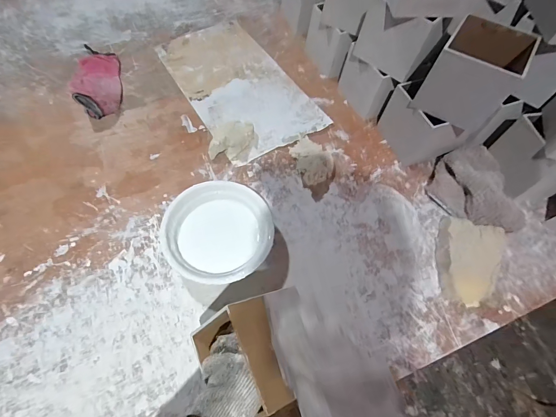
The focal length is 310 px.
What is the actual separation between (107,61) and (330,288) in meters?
0.70

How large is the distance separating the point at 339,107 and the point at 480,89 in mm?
277

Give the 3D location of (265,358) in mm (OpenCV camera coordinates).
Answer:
(-14, 155, 324)

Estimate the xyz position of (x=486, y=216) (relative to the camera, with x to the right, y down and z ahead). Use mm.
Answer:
(340, 13, 547)

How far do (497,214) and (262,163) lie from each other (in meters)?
0.40

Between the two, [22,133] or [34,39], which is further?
[34,39]

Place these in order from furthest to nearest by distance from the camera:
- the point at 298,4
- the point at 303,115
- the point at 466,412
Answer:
the point at 466,412 > the point at 298,4 > the point at 303,115

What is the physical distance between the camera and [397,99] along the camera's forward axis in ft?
1.97

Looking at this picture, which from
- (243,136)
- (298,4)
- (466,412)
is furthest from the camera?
(466,412)

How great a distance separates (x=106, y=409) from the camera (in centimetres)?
40.2

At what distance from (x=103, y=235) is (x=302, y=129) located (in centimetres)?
43.2

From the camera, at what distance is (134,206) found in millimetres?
549

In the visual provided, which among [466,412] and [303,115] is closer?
[303,115]

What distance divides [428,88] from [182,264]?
47.9 centimetres

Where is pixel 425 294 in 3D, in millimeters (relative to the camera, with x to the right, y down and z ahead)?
(230, 136, 516)

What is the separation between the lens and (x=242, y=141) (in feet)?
1.99

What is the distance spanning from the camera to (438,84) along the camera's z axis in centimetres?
51.3

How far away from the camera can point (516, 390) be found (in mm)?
1109

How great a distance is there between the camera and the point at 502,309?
51.7 cm

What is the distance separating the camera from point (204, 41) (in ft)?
2.50

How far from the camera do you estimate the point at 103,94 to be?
2.039ft

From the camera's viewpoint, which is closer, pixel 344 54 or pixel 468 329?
pixel 468 329

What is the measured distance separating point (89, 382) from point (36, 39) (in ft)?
2.68
